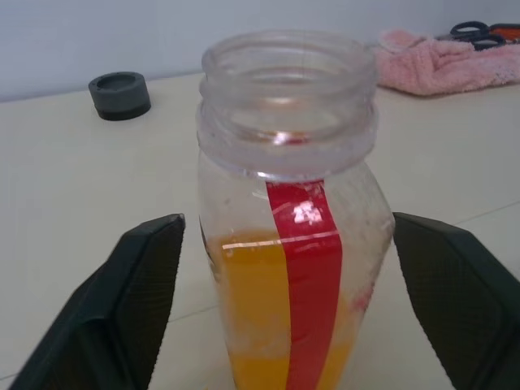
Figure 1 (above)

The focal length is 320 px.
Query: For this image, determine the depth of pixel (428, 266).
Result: 3.2 in
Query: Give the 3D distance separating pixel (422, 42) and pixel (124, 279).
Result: 17.3 in
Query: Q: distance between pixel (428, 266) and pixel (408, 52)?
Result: 15.4 in
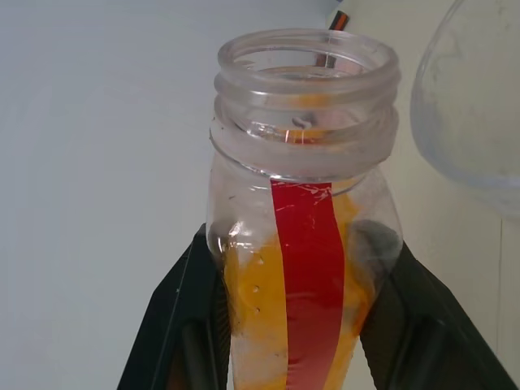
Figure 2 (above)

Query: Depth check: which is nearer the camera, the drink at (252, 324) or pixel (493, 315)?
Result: the drink at (252, 324)
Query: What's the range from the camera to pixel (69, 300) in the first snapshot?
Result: 2.4 in
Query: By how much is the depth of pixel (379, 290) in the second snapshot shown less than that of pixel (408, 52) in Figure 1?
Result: 12.7 in
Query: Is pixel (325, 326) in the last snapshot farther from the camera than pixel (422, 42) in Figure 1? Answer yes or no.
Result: no
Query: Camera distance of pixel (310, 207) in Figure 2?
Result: 2.6 in
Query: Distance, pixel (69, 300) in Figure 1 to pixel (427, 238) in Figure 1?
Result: 3.2 in
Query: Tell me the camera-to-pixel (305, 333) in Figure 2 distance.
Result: 2.6 in
